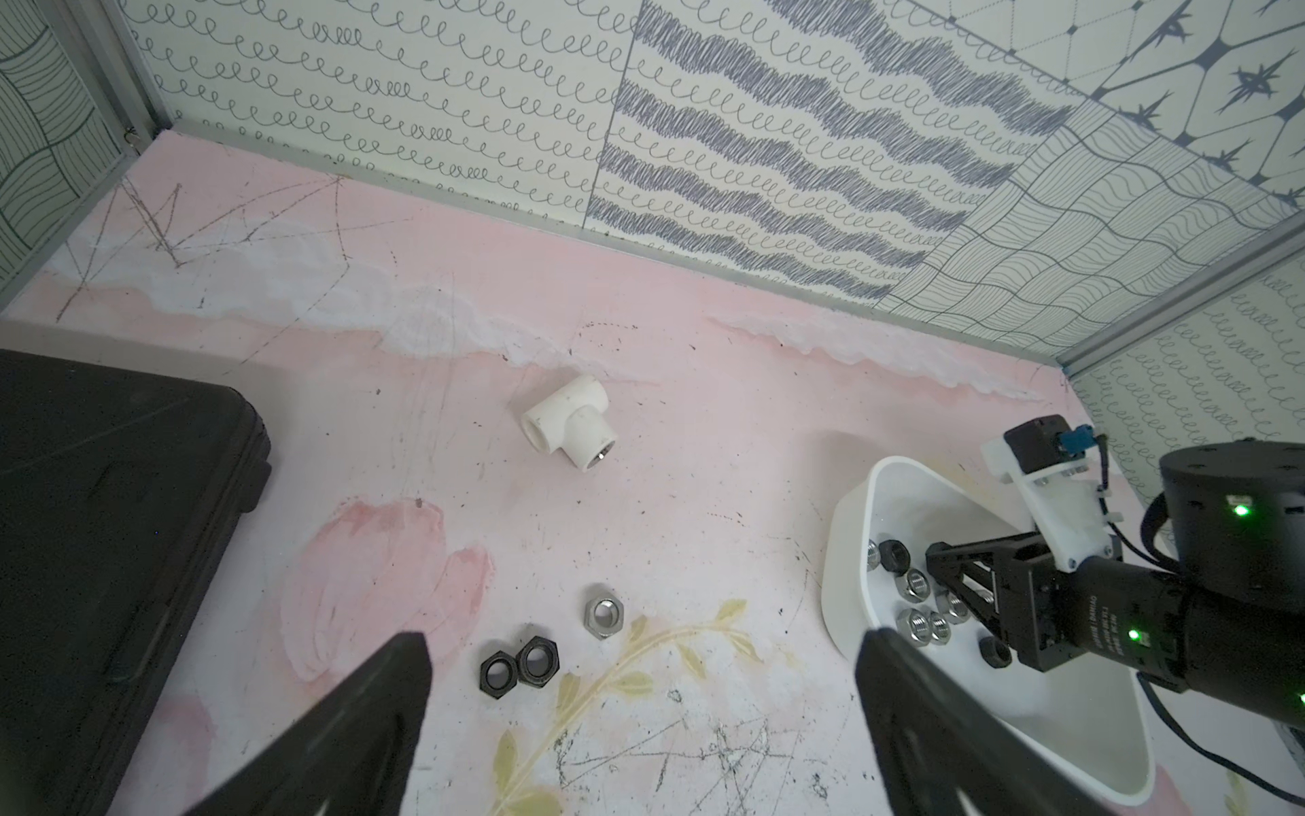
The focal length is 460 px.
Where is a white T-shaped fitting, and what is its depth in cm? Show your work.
Pixel: (564, 423)
Edges: (540, 452), (608, 405)
Size in the image = √((608 - 540)² + (452 - 405)²) = 83 px
Physical size ≈ 6.0 cm
Depth = focal length × physical size / size in the image = 460 × 6.0 / 83 = 33.3 cm
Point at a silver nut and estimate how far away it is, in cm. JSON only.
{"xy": [605, 610], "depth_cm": 30.2}
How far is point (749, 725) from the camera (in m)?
0.30
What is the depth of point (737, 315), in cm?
49.9
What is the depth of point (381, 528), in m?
0.28
